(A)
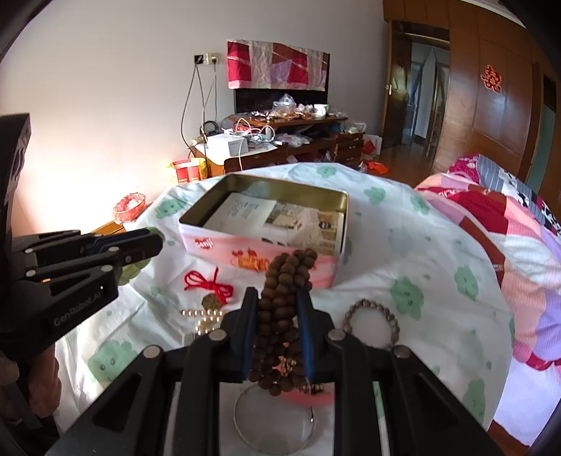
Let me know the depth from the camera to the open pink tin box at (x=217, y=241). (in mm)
Approximately 236 mm
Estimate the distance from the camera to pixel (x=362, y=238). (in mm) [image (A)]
Approximately 300 mm
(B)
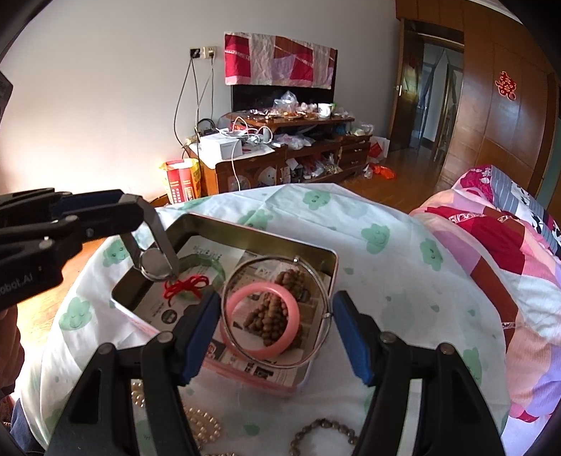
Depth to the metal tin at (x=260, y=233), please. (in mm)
Approximately 245 mm
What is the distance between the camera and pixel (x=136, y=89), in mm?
Approximately 867 mm
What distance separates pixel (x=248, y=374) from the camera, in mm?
Approximately 125 mm
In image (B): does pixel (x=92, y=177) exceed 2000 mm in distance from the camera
Nope
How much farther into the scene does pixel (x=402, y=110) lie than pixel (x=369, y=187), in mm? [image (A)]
Approximately 2398 mm
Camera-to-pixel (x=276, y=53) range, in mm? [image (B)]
Approximately 1067 mm
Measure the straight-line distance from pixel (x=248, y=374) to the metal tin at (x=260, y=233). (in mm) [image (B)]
Approximately 153 mm
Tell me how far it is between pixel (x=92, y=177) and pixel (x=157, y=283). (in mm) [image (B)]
Approximately 1311 mm
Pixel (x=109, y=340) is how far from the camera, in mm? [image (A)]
Approximately 144 mm
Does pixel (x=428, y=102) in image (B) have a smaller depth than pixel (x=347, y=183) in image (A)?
Nope
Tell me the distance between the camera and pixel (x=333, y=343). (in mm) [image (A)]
Approximately 69 mm
